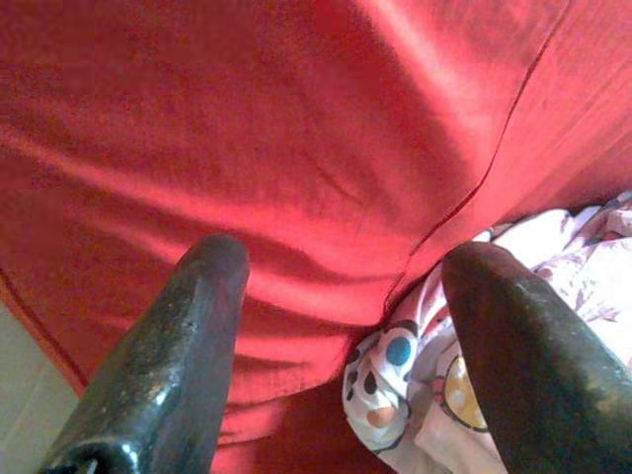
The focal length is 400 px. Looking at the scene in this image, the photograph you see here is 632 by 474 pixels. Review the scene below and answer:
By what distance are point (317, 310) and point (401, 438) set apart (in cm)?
21.1

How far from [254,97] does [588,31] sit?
0.570ft

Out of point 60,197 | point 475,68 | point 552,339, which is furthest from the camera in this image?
point 475,68

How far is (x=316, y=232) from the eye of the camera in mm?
210

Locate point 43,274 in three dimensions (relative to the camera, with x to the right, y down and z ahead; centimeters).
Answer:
(-11.8, 1.6, 17.4)

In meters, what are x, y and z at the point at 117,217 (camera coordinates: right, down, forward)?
(-0.077, -0.007, 0.155)

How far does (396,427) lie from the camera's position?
396mm

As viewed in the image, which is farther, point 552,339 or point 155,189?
point 155,189

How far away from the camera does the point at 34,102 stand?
118mm

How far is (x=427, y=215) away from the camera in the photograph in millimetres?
263

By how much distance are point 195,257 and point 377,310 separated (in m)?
0.329

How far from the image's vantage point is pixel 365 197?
207 mm

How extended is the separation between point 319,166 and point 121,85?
82mm

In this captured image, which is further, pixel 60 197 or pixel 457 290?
pixel 60 197

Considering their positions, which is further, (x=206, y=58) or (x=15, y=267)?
(x=15, y=267)

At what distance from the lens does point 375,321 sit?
0.409m

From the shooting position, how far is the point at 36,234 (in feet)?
0.509

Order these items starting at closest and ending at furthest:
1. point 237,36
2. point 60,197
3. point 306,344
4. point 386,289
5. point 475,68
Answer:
1. point 237,36
2. point 60,197
3. point 475,68
4. point 306,344
5. point 386,289

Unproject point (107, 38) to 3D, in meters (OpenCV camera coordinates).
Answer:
(-0.057, -0.055, 0.110)

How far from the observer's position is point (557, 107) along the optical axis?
242 mm

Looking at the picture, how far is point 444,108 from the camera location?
0.173m

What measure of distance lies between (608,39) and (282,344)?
10.88 inches

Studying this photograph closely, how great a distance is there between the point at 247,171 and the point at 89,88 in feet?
0.200
